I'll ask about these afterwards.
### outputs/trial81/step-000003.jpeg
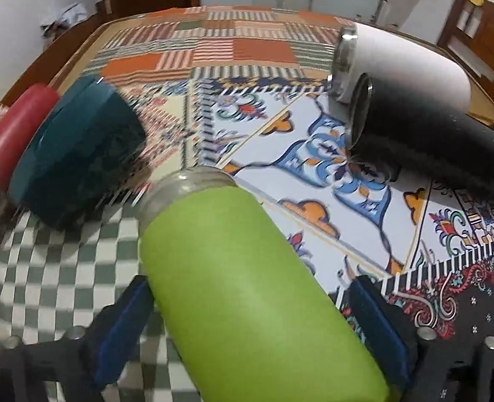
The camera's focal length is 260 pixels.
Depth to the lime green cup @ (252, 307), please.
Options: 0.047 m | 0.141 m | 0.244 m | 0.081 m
0.081 m
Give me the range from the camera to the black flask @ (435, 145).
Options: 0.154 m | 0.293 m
0.154 m
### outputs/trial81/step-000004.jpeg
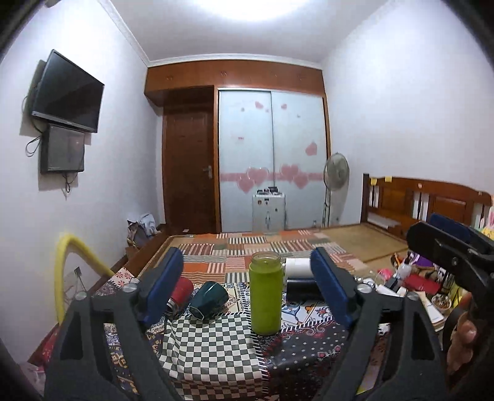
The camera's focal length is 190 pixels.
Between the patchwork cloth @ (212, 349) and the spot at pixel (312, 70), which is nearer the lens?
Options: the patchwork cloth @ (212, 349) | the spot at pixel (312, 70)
the patchwork cloth @ (212, 349)
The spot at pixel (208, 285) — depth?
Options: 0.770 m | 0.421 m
0.421 m
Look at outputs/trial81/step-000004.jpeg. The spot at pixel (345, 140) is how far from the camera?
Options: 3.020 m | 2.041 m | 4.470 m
2.041 m
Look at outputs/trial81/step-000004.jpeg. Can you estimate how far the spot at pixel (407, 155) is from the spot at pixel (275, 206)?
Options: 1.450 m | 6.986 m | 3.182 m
1.450 m
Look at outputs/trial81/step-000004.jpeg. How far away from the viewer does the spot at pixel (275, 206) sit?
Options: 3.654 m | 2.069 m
2.069 m
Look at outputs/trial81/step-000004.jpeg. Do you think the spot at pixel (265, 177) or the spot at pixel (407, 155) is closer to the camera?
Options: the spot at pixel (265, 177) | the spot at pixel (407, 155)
the spot at pixel (407, 155)
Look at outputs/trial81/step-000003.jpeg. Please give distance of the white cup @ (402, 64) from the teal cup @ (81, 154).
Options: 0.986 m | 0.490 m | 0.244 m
0.244 m
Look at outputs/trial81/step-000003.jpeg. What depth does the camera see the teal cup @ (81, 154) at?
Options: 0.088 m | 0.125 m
0.125 m
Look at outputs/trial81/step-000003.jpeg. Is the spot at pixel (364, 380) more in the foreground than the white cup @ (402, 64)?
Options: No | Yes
Yes
